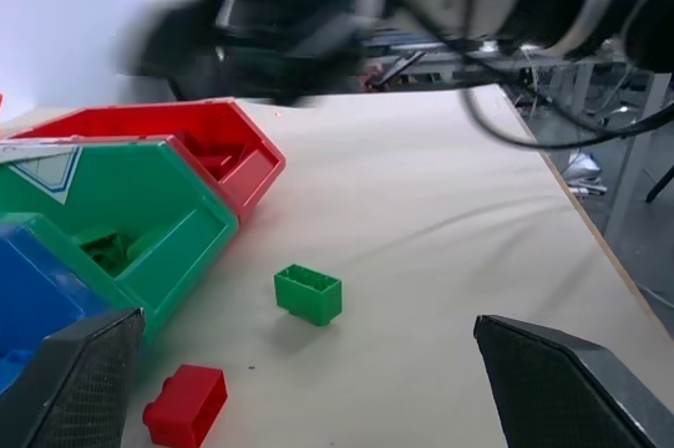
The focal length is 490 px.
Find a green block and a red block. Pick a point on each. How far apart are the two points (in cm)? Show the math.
Green block: pixel (309, 294), depth: about 24.8 cm
Red block: pixel (180, 418), depth: about 18.5 cm
Offset in the image plane: about 7.1 cm
Depth offset = 24.8 - 18.5 = 6.3 cm
Total distance = sqrt(offset in the image plane^2 + depth offset^2) = sqrt(7.1^2 + 6.3^2) = 9.5 cm
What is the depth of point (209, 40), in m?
0.218
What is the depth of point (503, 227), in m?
0.326
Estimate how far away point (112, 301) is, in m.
0.198
